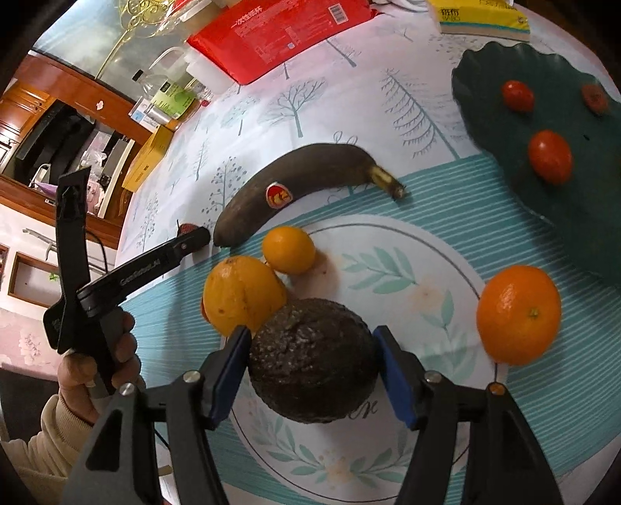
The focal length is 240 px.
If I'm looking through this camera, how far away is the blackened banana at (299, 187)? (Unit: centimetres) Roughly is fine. 16 centimetres.
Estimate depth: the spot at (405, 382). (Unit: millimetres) 72 millimetres.
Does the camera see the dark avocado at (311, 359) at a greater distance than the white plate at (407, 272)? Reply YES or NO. NO.
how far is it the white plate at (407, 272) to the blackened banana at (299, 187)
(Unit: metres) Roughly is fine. 0.09 metres.
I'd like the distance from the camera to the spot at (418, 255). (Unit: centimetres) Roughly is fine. 12 centimetres.
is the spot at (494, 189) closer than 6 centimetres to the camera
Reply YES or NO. NO.
